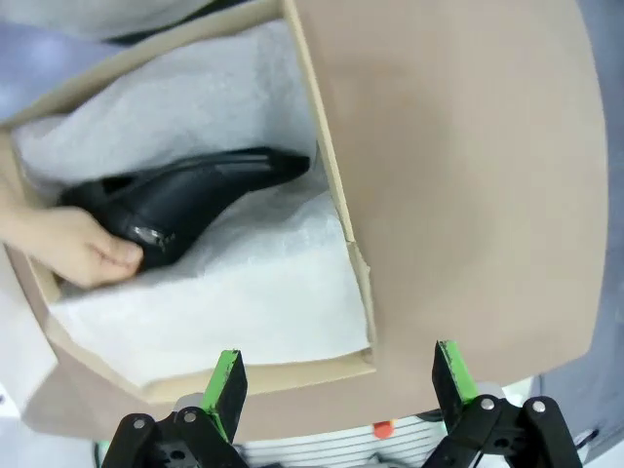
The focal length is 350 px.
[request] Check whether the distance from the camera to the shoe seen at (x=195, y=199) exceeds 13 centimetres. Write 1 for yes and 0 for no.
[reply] 1
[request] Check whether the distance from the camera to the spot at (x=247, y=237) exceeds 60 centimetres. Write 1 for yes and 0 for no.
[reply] 0
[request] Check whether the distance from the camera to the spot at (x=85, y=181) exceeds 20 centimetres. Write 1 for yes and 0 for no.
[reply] 1
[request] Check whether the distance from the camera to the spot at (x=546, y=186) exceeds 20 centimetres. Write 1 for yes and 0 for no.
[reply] 1
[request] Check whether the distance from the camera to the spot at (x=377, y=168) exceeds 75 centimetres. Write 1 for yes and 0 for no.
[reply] 0
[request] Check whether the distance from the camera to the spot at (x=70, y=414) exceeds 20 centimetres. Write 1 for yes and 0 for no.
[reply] 1
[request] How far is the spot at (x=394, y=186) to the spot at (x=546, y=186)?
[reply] 21.7 centimetres.
